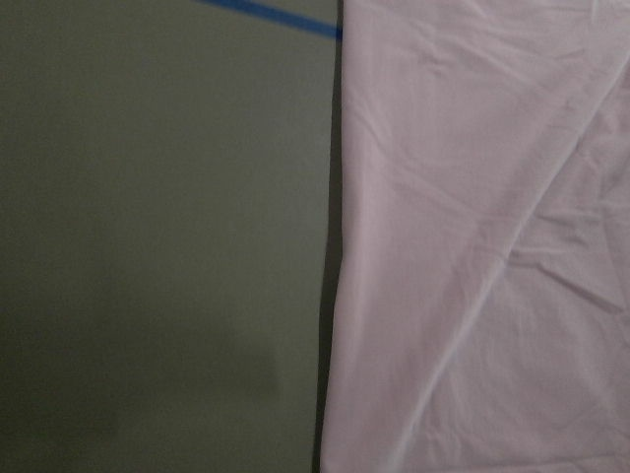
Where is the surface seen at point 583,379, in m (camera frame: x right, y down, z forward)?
(0.149, 0.078, 0.254)

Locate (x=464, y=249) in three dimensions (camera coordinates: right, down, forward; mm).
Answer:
(76, 5, 233)

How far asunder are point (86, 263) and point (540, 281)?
227 millimetres

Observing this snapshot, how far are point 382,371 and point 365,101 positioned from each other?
5.15 inches

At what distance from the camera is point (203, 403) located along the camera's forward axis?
0.190 meters

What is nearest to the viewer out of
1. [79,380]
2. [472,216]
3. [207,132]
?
[79,380]

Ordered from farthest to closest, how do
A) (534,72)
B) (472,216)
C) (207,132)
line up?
(534,72) → (472,216) → (207,132)

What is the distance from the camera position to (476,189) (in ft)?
0.789

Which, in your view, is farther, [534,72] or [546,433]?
[534,72]

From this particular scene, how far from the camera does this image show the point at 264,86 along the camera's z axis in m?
0.215

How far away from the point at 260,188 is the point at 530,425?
0.186 metres

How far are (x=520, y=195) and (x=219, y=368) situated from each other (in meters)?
0.179

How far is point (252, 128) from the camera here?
211 millimetres

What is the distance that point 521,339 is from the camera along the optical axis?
24.4 cm

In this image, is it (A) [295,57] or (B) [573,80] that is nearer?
(A) [295,57]

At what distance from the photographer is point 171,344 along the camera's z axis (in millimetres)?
189

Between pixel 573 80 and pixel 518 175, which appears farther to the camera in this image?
pixel 573 80

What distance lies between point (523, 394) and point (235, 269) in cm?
16.4

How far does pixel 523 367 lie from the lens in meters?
0.242

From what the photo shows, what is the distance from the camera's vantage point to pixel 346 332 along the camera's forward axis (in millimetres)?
210

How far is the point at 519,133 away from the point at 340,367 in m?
0.162

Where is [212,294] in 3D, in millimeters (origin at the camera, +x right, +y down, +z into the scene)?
(-44, 24, 197)

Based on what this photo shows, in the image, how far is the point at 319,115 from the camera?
221 mm
